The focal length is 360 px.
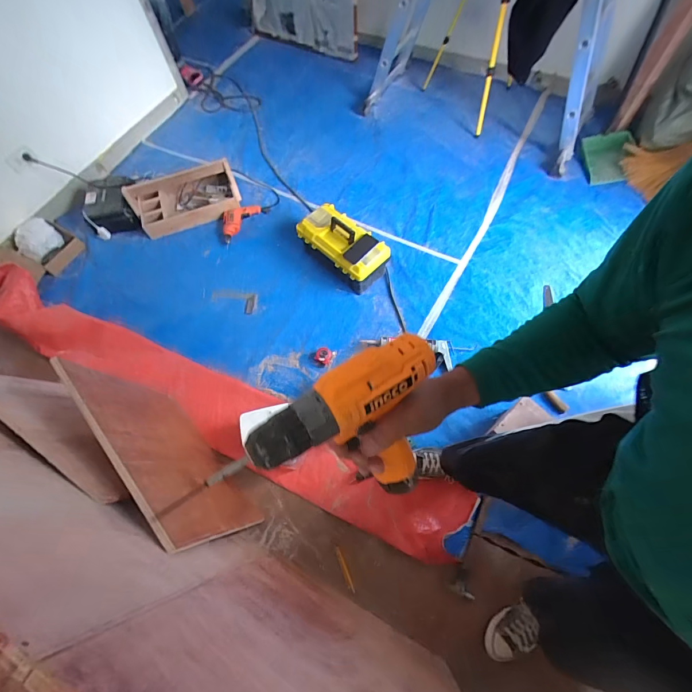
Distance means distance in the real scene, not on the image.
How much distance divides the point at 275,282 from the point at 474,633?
145.1 centimetres

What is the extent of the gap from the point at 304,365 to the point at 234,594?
33.51 inches

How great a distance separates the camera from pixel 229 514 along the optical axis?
1.091 metres

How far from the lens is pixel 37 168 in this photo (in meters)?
1.552

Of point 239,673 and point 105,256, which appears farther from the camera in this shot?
point 105,256

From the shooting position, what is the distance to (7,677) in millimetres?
334

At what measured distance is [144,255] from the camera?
162.4 cm

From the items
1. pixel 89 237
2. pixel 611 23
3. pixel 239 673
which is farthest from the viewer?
pixel 89 237

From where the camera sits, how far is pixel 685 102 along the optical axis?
55.62 inches

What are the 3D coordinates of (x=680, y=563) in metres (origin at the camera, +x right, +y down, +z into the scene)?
(0.258, 0.168, 0.277)

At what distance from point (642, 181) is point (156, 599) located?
2259 mm

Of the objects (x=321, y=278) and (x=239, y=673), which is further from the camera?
(x=321, y=278)

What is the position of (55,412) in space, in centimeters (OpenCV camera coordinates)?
(-83.8, 19.3, 103.2)

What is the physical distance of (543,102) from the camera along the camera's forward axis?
1.824 m

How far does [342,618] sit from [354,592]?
19.5 cm

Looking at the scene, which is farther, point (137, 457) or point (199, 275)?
point (199, 275)

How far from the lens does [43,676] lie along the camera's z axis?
33.4 centimetres

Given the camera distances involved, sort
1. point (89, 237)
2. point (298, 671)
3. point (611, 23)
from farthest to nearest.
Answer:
point (89, 237) > point (611, 23) > point (298, 671)

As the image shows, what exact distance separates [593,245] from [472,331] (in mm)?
655

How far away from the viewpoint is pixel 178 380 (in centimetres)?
139.8

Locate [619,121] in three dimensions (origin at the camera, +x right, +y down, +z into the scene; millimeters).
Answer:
(1248, -1026, 1633)

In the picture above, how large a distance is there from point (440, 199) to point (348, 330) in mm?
786

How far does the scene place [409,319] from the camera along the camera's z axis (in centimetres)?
152.0
